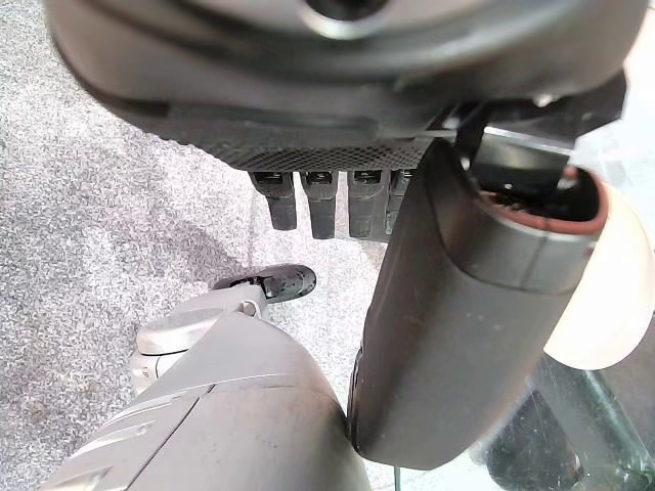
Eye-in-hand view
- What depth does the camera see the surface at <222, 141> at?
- 66 millimeters
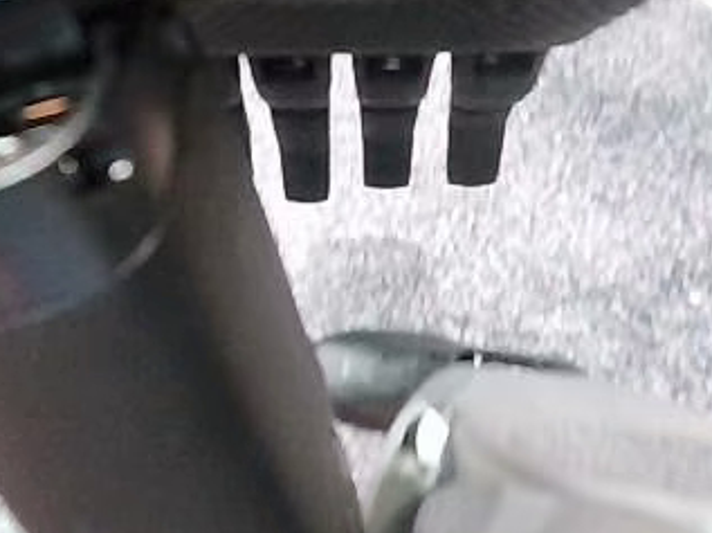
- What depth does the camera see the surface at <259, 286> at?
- 81 millimeters
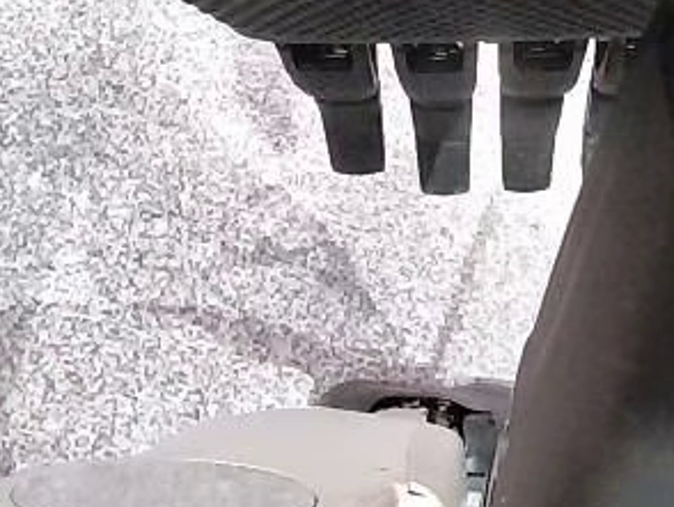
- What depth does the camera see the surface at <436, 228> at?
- 485 millimeters
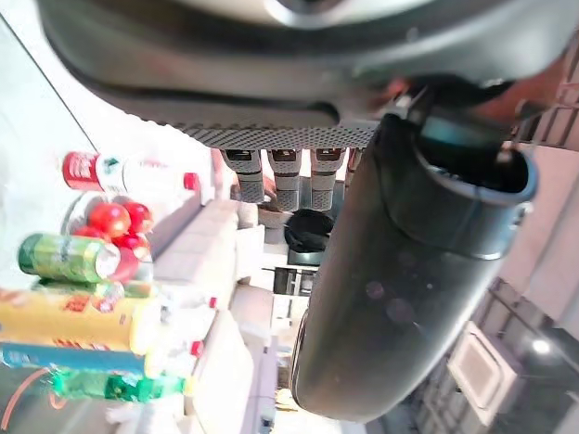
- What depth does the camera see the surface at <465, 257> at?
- 52 millimeters
